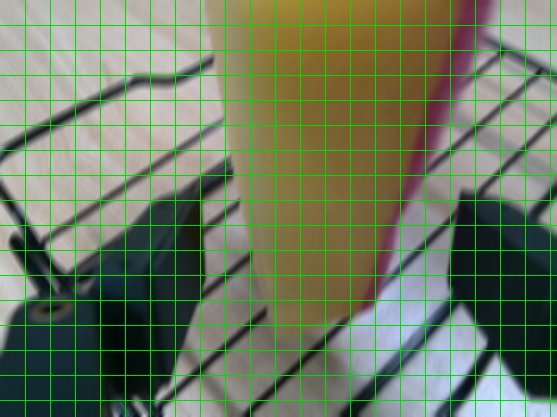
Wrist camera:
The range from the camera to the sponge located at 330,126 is 0.056 m.
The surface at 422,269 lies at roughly 0.172 m from the camera.
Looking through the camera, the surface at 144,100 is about 0.234 m away.
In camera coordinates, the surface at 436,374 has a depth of 0.151 m.
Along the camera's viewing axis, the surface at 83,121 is 0.229 m out.
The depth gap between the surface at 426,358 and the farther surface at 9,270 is 0.032 m.
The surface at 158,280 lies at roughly 0.071 m from the camera.
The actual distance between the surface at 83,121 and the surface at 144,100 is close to 0.032 m.
